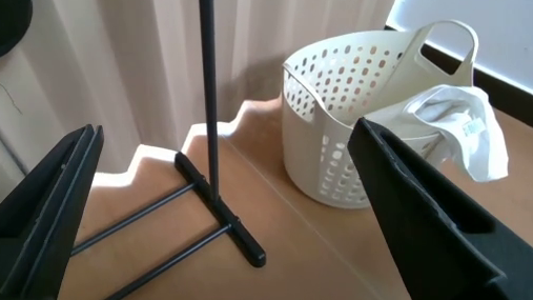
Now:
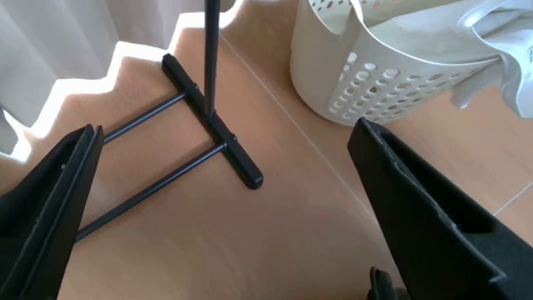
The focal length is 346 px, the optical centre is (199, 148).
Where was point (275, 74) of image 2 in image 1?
[272, 167]
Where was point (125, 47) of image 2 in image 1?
[145, 149]
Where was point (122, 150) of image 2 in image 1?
[138, 233]
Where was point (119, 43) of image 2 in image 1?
[140, 146]
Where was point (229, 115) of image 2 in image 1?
[233, 202]
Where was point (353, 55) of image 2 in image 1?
[326, 137]
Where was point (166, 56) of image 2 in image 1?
[178, 154]
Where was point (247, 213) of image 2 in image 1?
[253, 289]
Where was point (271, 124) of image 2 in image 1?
[271, 209]
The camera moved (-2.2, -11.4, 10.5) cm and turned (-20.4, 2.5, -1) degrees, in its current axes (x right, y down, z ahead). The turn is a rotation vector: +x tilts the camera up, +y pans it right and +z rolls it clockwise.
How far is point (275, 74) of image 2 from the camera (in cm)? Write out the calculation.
Same point in image 1: (272, 167)
Lens distortion: small
Corrected for the turn = (272, 167) rotated by (20.4, -2.5, 1) degrees = (260, 42)
Parallax in y = 42 - 74 = -32 px
Pixels from centre = 42 - 148 = -106 px
Depth = (focal length · move down - pixels from centre · move ahead) / parallax = (346 · (-11.4) - (-106) · 10.5) / (-32) = (-3944.4 - (-1113)) / (-32) = -2831.4 / (-32) = 88.5 cm
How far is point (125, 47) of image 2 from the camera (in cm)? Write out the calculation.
Same point in image 1: (145, 149)
Lens distortion: small
Corrected for the turn = (145, 149) rotated by (20.4, -2.5, 1) degrees = (126, 19)
Parallax in y = 19 - 47 = -28 px
Pixels from centre = 19 - 148 = -129 px
Depth = (focal length · move down - pixels from centre · move ahead) / parallax = (346 · (-11.4) - (-129) · 10.5) / (-28) = (-3944.4 - (-1354.5)) / (-28) = -2589.9 / (-28) = 92.5 cm
